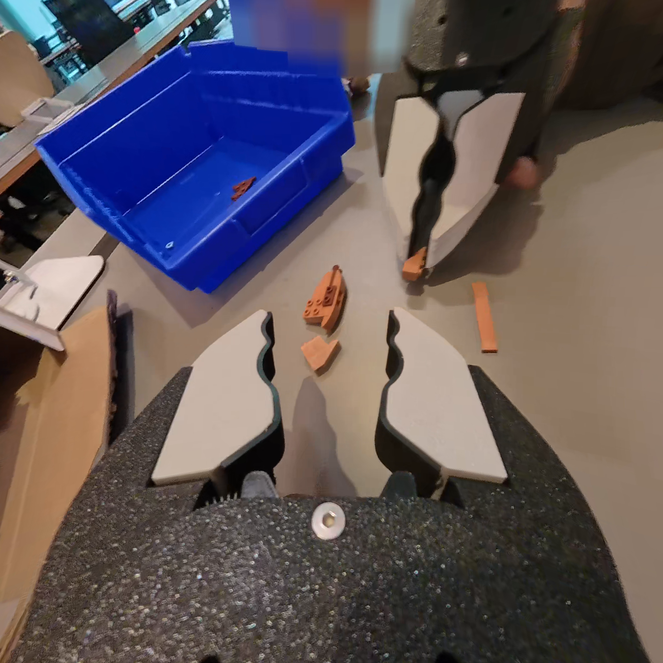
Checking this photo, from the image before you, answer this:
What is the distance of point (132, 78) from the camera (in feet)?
1.105

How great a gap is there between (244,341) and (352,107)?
0.388 metres

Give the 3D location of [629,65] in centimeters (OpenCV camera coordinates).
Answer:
(19.6, -17.5, 18.3)

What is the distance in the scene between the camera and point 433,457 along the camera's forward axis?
64mm

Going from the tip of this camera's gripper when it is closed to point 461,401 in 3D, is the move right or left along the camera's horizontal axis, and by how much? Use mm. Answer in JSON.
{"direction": "right", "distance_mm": 37}

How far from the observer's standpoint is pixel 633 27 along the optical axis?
16.8 cm

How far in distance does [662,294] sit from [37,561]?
39.1cm

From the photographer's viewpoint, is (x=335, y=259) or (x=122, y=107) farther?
(x=122, y=107)

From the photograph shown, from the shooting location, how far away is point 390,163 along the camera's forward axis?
170 millimetres

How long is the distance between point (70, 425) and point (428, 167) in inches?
12.67

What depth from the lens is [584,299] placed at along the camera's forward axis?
15.6 cm

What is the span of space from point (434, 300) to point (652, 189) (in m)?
0.152

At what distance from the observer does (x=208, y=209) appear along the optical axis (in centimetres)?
32.9

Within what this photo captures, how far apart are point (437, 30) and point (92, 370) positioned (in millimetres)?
337

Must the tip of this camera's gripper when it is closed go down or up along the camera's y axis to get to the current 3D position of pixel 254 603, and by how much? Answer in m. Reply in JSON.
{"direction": "down", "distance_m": 0.049}

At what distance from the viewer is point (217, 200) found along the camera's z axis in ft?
1.089

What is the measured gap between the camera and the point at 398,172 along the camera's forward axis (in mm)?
169

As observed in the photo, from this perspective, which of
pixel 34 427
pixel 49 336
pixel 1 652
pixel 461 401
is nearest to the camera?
pixel 461 401

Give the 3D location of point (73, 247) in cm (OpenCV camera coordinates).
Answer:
(-36.7, -12.0, 39.5)

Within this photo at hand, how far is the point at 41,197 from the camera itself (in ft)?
4.244

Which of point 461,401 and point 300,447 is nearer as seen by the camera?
point 461,401

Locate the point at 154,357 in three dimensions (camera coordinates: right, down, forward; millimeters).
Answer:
(-151, 22, 236)

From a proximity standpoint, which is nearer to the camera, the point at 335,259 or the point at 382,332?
the point at 382,332

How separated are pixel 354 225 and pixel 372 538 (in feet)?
0.770

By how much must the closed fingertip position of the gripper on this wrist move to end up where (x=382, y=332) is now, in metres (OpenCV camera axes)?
(0.035, 0.010, 0.040)

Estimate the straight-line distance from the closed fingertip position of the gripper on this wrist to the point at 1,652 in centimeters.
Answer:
25.3

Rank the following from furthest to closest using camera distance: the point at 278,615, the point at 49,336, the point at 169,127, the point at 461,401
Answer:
the point at 169,127 → the point at 49,336 → the point at 461,401 → the point at 278,615
